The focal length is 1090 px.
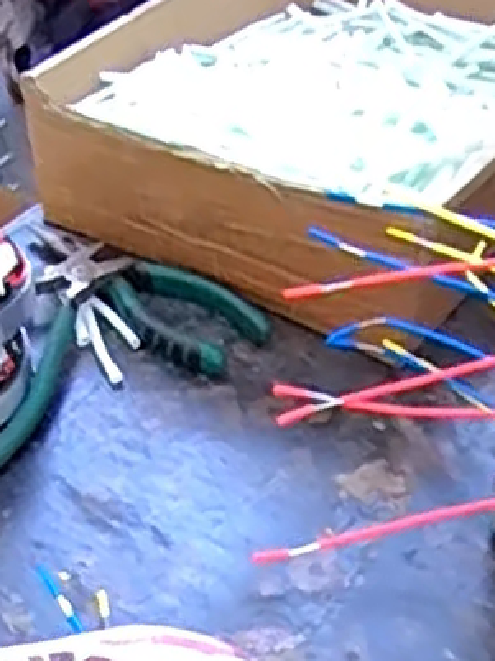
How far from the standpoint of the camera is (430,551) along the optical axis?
44.2 centimetres

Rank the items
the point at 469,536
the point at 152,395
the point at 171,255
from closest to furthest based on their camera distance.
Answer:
the point at 469,536 → the point at 152,395 → the point at 171,255

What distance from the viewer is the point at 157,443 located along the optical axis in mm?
491

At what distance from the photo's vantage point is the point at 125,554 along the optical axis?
1.443ft

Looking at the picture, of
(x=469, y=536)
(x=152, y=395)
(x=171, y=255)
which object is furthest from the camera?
(x=171, y=255)

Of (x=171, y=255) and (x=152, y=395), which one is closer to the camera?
(x=152, y=395)

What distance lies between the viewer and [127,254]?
0.582 m

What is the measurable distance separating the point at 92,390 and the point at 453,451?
169 millimetres

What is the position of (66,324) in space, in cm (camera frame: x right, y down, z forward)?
(-8.9, -0.3, 53.5)

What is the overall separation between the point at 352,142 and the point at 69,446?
0.215 m

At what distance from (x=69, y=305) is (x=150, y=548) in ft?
0.486

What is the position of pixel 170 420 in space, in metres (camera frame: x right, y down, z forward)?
(-0.036, 0.041, 0.503)

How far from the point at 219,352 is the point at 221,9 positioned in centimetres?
26.8

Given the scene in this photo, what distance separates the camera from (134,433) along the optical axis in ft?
1.625

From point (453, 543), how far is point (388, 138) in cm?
22.9

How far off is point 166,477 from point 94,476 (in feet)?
0.103

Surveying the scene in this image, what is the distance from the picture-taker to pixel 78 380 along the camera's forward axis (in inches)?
20.38

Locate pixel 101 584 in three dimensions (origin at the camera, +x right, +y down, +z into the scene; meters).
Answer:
(-0.057, 0.100, 0.426)

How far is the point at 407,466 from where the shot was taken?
484 mm

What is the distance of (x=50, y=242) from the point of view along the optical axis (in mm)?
587

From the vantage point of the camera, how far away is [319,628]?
0.416 metres

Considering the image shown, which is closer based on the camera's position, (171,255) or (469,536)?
(469,536)
